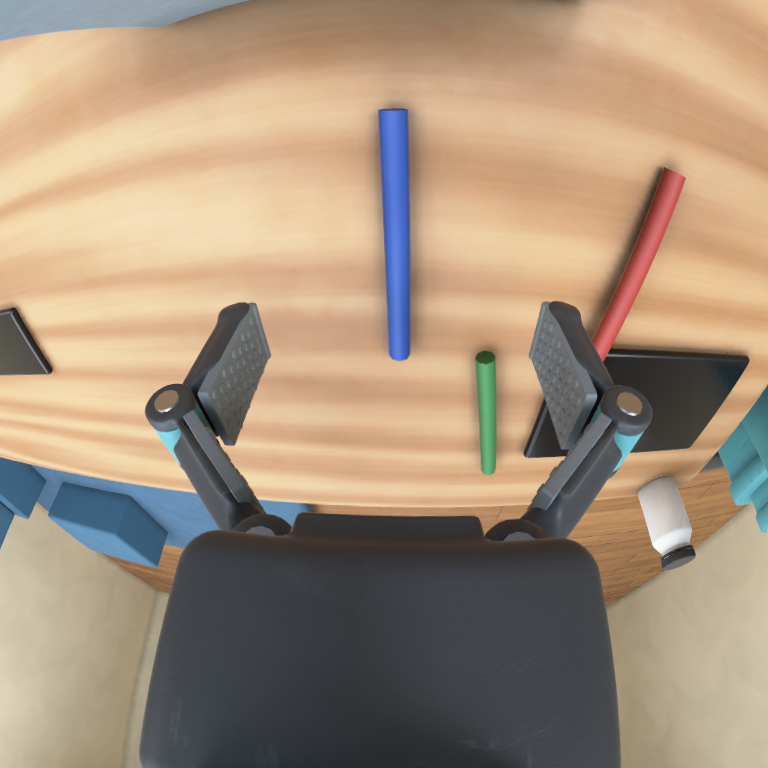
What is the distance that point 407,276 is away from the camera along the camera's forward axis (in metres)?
0.182

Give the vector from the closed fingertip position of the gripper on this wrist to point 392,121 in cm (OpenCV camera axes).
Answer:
(-0.2, -8.1, -0.6)

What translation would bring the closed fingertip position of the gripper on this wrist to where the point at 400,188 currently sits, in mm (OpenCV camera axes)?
(2, -61, 15)

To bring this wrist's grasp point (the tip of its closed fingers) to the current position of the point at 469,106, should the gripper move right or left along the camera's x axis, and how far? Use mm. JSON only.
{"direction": "right", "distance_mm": 30}

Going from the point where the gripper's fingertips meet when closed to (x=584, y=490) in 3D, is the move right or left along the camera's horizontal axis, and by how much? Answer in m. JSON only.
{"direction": "right", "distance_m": 0.041}

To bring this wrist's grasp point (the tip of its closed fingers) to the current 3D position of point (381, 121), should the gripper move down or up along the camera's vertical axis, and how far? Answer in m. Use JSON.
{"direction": "up", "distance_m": 0.083}

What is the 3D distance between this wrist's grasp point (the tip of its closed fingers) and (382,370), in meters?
0.106

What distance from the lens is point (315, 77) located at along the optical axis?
0.408 feet

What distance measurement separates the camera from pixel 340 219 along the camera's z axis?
0.564ft

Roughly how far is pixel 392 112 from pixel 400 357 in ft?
0.416

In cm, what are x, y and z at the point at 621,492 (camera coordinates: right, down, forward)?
(24.4, 11.2, 34.4)

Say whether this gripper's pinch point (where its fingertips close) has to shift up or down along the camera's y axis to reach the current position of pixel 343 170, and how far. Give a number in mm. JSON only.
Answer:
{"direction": "up", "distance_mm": 73}

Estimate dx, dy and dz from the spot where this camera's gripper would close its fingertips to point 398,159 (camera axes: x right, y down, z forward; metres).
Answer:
(0.001, -0.070, 0.006)

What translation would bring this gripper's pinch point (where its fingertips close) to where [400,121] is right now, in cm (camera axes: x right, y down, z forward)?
(0.1, -8.2, -0.5)

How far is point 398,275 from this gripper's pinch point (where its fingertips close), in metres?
0.054

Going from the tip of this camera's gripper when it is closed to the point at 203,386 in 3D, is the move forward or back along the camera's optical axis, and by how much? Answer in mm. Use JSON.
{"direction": "back", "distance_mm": 35}

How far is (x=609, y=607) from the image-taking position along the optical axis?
2815 millimetres

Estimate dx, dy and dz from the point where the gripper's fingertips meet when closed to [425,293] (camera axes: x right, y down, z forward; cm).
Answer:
(1.6, -2.7, 6.4)
